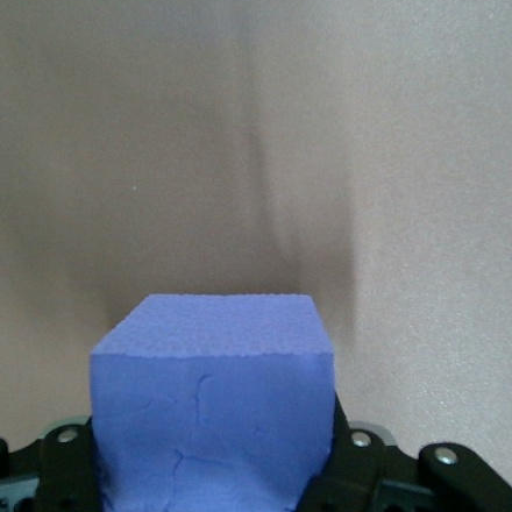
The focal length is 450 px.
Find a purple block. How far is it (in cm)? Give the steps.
Pixel: (213, 385)
Endpoints: (92, 403), (333, 403)
Size in the image = 333 − 92 = 241 px
Real size ≈ 5.9 cm
Depth = focal length × real size / size in the image = 450 × 5.9 / 241 = 11.0 cm
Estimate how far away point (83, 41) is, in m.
0.169
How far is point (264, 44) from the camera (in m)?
0.161
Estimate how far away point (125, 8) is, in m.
0.165
